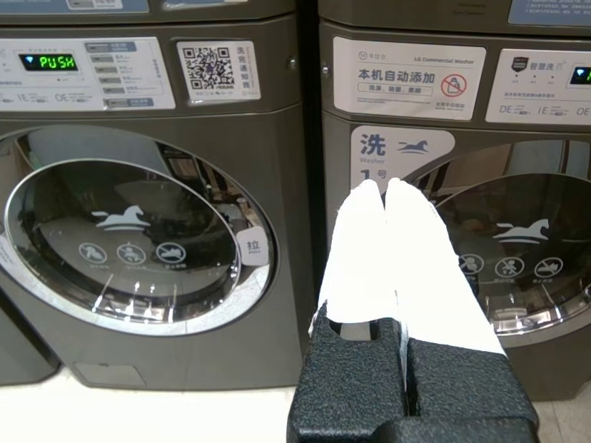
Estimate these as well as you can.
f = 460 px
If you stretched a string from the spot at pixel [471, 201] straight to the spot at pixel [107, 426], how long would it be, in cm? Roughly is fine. From the spot at pixel [471, 201] to the spot at pixel [107, 426] it is 110 centimeters.
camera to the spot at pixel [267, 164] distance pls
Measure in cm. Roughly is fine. The distance between the lens and the spot at pixel [267, 164] is 77 centimeters.
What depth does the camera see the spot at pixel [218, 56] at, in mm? The z-distance from the camera to the spot at pixel [218, 56] is 635 millimeters.
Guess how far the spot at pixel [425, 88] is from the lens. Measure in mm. Relative to the camera, the spot at pixel [425, 88] sits at a depth of 607 millimeters.
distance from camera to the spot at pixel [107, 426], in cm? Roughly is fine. The estimated depth of the spot at pixel [107, 426] from the camera is 128 centimeters.
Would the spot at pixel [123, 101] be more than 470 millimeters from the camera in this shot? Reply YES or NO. YES
